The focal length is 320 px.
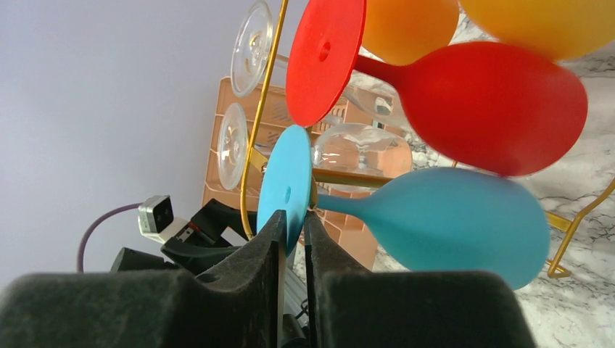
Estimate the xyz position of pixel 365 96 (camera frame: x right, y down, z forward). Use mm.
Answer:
(54, -77, 304)

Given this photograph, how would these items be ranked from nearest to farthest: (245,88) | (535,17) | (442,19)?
(535,17) < (245,88) < (442,19)

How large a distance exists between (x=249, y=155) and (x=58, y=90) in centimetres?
65.8

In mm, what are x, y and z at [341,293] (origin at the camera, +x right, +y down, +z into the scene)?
(3, 12, 33)

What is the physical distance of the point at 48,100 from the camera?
0.65 meters

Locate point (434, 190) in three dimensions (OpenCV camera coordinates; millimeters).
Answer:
(75, 9, 188)

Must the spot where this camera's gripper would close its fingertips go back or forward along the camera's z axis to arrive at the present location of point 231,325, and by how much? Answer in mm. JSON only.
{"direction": "back", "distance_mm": 96}

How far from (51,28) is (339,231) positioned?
0.71 metres

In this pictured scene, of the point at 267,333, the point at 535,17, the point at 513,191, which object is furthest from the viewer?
the point at 513,191

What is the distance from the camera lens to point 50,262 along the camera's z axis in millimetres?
690

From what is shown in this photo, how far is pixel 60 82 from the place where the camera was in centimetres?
64.9

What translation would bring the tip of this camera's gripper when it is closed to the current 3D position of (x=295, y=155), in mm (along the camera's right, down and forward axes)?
(-2, -29, 8)

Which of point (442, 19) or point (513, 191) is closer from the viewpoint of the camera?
point (513, 191)

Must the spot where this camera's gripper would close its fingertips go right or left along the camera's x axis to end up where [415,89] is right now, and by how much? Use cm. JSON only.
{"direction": "right", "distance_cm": 6.6}

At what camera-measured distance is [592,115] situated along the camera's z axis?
12.82 inches

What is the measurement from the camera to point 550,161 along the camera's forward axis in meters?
0.20

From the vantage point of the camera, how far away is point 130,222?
74.5 cm

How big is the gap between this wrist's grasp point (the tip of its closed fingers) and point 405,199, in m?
0.07

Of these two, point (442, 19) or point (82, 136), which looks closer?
point (442, 19)

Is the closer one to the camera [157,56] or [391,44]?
[391,44]

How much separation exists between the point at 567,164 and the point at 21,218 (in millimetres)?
951

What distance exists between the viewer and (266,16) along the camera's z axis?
0.22 meters

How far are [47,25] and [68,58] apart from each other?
6.7 centimetres

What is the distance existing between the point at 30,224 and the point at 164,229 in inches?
18.18

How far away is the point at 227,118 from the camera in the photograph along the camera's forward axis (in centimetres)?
25.8

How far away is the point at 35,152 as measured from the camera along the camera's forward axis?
2.129 ft

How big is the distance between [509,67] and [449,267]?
0.12 m
